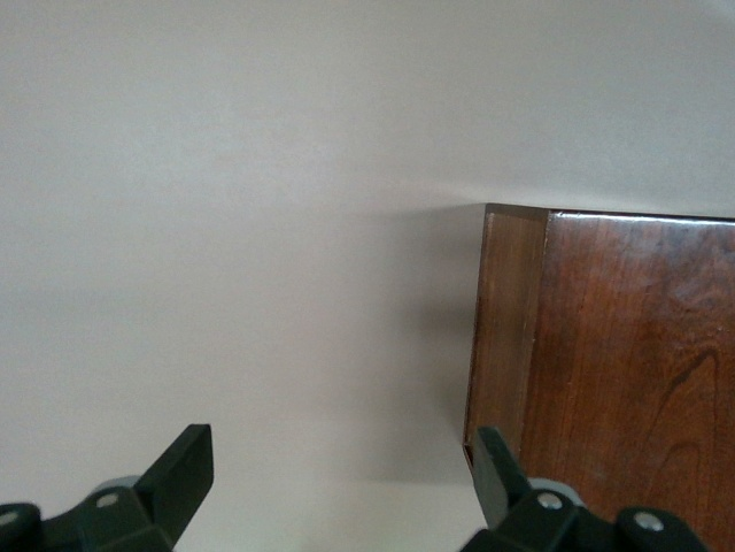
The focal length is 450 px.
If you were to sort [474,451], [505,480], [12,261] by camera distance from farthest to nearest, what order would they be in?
[12,261]
[474,451]
[505,480]

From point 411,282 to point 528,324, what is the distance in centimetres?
21.6

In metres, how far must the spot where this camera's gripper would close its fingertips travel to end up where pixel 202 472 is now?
0.05

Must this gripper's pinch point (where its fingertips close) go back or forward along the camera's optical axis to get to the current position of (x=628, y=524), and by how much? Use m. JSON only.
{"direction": "back", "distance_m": 0.069}

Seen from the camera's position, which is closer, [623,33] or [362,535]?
[623,33]

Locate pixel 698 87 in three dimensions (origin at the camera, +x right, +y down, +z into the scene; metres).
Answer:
(0.404, -0.238, 0.544)

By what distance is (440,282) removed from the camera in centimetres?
59.2

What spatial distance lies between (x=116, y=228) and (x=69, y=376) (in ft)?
0.74

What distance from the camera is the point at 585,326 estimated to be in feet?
1.26

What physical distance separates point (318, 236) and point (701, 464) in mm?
470

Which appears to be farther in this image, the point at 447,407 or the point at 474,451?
the point at 447,407

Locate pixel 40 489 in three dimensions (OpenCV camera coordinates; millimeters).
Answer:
(-488, 308, 653)

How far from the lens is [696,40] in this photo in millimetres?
534

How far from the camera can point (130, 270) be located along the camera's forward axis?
590mm

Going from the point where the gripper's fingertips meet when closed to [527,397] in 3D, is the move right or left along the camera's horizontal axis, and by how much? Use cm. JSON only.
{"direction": "right", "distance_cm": 15.0}

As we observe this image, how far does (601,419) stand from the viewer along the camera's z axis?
0.40 m

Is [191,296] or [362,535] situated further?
[362,535]

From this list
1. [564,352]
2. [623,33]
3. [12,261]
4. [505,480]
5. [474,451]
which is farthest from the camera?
[12,261]

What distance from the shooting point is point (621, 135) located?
0.56 m

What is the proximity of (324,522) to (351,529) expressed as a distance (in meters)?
0.04

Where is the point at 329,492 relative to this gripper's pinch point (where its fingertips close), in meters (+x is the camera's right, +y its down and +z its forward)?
(-0.052, 0.250, 0.490)

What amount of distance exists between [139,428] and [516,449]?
0.52 m

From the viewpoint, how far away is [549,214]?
36.7 cm

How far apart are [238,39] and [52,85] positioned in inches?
9.40

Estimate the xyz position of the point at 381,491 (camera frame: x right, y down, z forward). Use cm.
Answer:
(1.6, 31.0, 65.3)

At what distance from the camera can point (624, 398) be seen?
1.299ft

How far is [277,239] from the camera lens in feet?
1.91
